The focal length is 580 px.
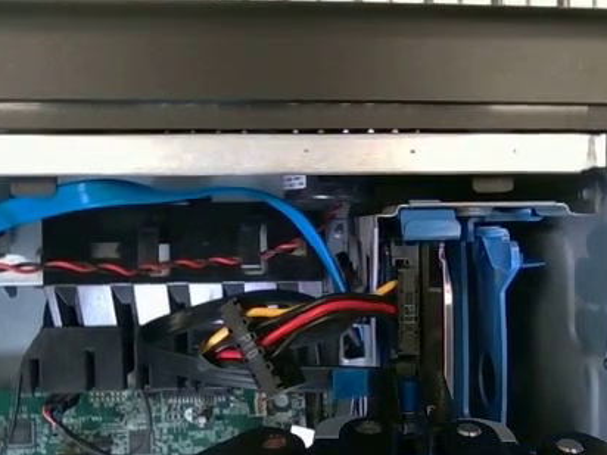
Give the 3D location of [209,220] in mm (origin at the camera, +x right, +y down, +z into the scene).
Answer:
(-34, -3, 220)

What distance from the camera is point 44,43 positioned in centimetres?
15.4

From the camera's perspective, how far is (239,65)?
0.15 m

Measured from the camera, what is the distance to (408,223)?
16.4 cm

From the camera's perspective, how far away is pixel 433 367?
0.17 meters

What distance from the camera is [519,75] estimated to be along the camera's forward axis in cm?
15.2

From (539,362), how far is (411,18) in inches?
5.44

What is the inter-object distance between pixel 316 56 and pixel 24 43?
0.243ft

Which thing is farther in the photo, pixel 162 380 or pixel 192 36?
pixel 162 380

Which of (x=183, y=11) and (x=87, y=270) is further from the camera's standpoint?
(x=87, y=270)

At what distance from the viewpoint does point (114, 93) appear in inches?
6.04

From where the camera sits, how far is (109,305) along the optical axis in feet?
0.75

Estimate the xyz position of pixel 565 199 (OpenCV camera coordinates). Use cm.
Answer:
(7.8, -0.8, 16.7)

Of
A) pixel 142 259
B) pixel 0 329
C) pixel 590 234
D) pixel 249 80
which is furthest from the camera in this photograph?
pixel 0 329

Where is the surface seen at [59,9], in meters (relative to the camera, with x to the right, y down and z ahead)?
(-0.063, -0.057, 0.156)

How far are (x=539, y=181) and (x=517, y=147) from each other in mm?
18

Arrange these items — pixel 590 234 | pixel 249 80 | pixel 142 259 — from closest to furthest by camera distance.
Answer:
pixel 249 80, pixel 590 234, pixel 142 259

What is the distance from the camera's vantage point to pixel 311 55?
152 millimetres

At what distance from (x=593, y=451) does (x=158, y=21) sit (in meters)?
0.14

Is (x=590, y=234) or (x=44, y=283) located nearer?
(x=590, y=234)

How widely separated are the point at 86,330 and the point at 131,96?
0.11m

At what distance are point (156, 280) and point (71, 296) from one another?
0.04 metres

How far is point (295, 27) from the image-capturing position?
0.502 feet
